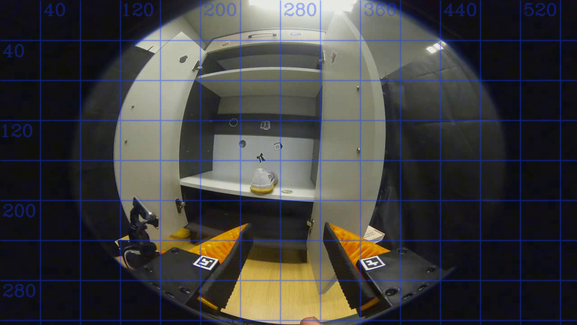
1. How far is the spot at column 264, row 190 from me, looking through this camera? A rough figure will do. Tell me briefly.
Close to 38 cm.
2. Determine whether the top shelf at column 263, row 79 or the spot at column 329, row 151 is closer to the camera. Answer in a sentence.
That's the spot at column 329, row 151.
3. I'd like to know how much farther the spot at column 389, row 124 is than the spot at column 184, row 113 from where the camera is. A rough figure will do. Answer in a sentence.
Depth difference is 47 cm.
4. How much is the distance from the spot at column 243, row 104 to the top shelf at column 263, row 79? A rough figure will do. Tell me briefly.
Looks like 21 cm.
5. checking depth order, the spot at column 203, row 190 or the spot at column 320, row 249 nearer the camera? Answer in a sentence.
It's the spot at column 320, row 249.
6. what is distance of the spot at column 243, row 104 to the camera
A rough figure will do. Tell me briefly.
Close to 62 cm.
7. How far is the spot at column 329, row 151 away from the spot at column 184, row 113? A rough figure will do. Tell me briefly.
Somewhere around 49 cm.
